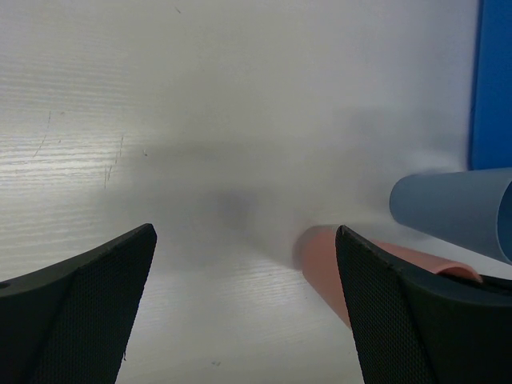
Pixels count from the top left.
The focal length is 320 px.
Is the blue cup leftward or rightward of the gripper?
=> Right, as far as I can tell.
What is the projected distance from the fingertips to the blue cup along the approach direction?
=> Around 8.5 centimetres forward.
